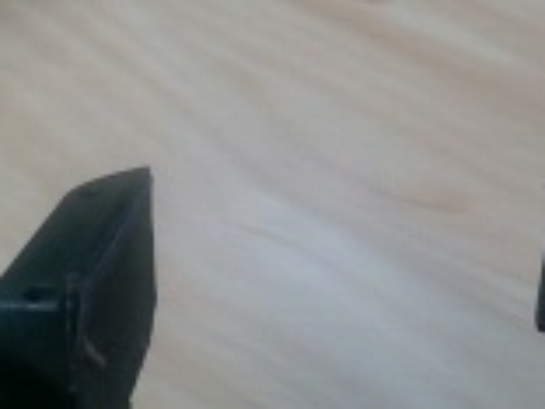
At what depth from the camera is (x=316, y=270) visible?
0.714ft

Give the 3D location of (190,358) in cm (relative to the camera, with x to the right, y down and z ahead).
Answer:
(-2.2, 4.1, 20.6)

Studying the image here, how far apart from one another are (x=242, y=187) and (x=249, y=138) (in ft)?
0.066

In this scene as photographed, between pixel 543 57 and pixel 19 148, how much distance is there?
180 millimetres

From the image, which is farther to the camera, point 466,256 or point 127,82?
point 127,82

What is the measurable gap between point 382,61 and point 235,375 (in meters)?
0.123

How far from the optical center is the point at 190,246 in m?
0.227

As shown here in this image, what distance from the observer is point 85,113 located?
263 millimetres

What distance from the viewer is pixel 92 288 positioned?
7.6cm

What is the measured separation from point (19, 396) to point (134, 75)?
0.210 metres

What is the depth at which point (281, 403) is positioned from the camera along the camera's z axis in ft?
0.643

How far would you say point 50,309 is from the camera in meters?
0.070

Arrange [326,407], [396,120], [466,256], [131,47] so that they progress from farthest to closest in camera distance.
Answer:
[131,47] → [396,120] → [466,256] → [326,407]

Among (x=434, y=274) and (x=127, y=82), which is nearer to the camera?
(x=434, y=274)

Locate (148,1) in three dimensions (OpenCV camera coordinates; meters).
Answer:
(-0.048, -0.079, 0.294)

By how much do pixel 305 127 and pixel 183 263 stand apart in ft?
0.203

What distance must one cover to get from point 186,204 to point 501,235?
9.4 cm

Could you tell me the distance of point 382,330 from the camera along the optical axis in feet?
0.673

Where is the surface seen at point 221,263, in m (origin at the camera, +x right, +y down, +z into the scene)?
(-0.015, 0.017, 0.222)

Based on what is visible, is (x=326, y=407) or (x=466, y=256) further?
(x=466, y=256)

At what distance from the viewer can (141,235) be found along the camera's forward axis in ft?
0.313

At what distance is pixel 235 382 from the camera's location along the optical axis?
201 millimetres

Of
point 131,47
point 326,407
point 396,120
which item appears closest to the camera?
point 326,407
